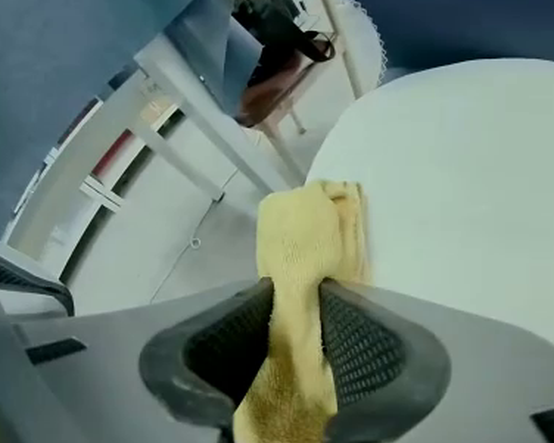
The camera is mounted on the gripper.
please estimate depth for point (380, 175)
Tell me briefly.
Somewhere near 145 mm.
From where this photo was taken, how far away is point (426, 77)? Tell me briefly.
Maybe 152 mm.
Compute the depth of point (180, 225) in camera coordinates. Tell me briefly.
Approximately 1085 mm.
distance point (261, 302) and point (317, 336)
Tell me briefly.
Somewhere around 34 mm.
